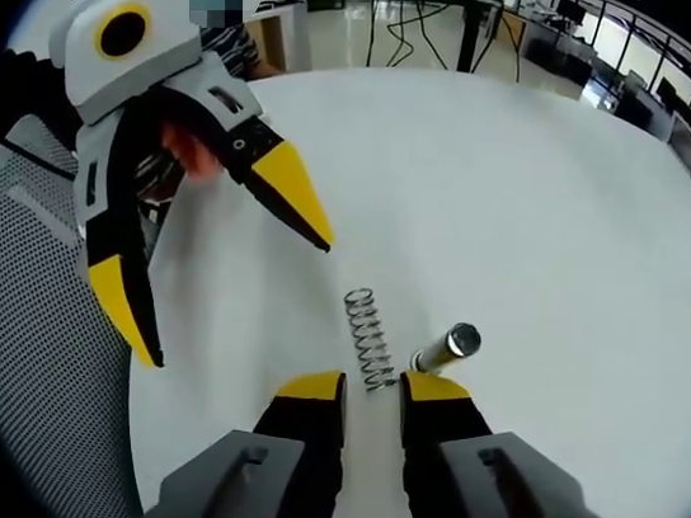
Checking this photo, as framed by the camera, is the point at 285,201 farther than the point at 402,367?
No

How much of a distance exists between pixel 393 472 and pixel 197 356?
124 millimetres

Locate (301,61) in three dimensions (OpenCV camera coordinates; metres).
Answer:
(-0.406, -1.686, 1.837)

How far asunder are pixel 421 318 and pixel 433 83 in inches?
12.94

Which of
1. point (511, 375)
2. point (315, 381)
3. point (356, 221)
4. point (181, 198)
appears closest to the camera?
point (315, 381)

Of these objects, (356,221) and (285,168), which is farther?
(356,221)

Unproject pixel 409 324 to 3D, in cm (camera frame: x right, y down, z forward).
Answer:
(3.4, 3.5, 13.9)

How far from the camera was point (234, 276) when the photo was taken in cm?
16.1

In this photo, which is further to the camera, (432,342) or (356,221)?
(356,221)

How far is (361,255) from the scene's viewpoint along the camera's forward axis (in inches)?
6.42

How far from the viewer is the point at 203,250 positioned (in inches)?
6.80

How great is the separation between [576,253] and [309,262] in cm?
20.1

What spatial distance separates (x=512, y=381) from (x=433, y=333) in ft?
0.181

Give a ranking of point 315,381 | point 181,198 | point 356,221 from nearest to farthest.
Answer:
1. point 315,381
2. point 356,221
3. point 181,198

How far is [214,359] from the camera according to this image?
0.437 feet

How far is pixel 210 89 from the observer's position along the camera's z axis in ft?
0.341

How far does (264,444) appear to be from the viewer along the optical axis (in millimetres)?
55

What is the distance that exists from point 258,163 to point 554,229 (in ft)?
0.696

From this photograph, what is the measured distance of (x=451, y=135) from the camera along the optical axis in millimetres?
228

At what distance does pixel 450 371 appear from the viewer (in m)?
0.124

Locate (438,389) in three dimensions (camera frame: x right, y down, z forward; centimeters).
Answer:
(3.4, 4.8, 8.7)

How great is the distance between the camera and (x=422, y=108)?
0.258 metres

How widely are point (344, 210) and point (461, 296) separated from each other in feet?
0.312
